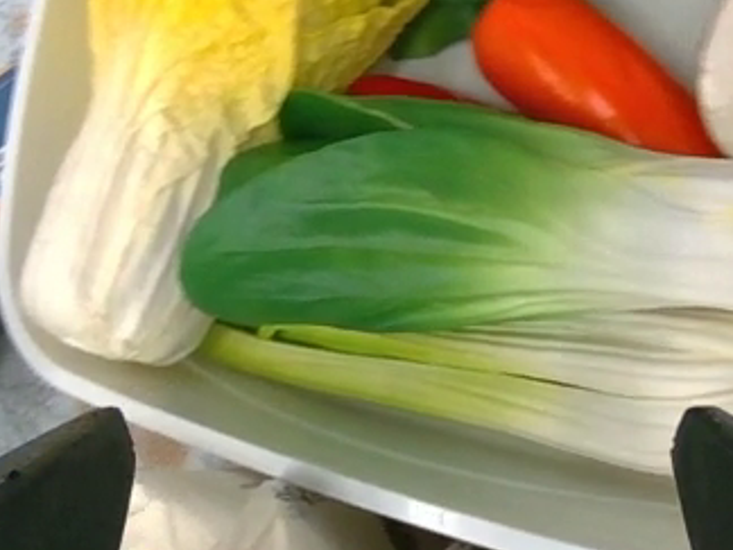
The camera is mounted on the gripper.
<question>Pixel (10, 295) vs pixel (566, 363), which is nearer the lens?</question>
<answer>Pixel (566, 363).</answer>
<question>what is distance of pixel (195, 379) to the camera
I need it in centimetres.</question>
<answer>40.5 cm.</answer>
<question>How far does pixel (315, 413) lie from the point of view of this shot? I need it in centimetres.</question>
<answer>38.4 cm.</answer>
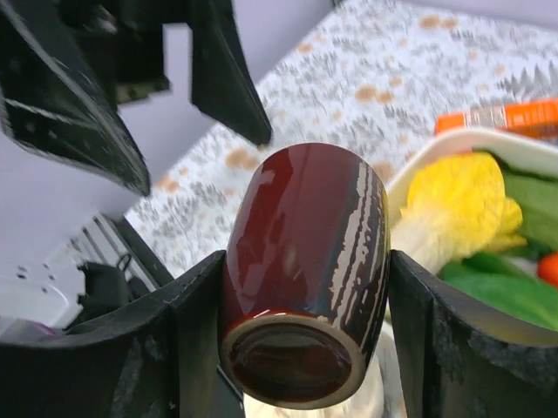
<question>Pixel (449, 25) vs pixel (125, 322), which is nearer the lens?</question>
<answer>Pixel (125, 322).</answer>
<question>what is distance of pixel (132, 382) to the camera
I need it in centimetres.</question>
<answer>7.0 cm.</answer>
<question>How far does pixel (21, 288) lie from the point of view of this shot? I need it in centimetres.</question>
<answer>43.1 cm.</answer>
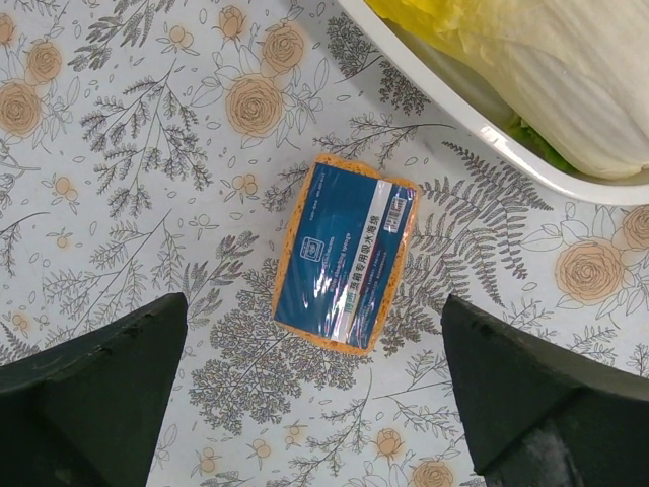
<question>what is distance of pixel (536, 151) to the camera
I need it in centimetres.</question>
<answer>23.2 cm.</answer>
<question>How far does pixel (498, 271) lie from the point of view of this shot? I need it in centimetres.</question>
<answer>27.8 cm.</answer>
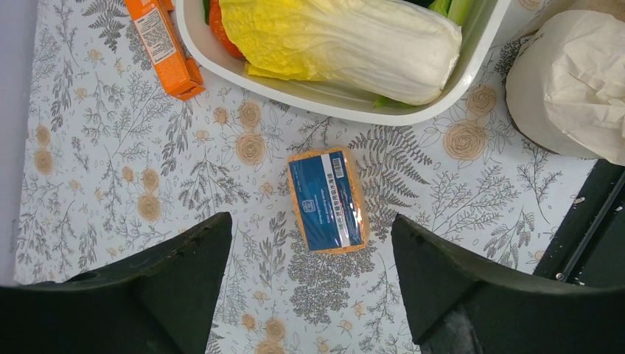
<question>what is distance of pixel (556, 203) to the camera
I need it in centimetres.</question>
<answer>30.4 cm.</answer>
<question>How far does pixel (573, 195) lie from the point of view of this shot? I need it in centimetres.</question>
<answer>29.9 cm.</answer>
